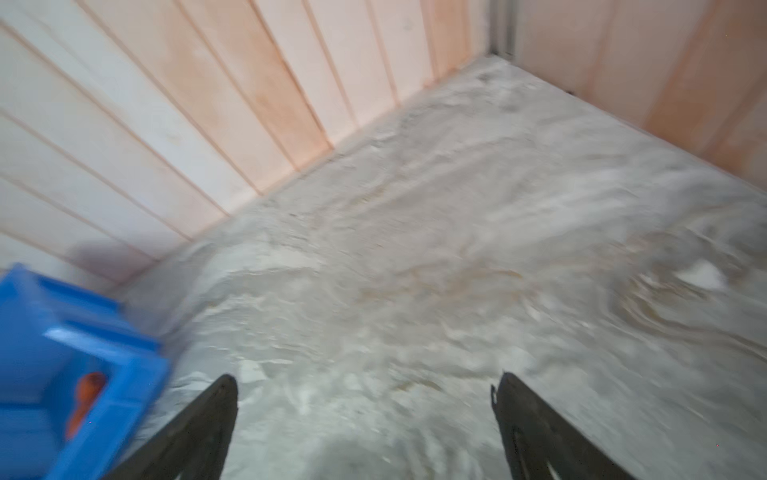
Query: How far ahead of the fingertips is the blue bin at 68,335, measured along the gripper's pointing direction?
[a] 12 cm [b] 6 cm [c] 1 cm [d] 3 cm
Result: a
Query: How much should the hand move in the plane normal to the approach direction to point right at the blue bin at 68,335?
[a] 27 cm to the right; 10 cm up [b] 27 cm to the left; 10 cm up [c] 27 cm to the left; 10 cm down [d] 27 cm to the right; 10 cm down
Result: c
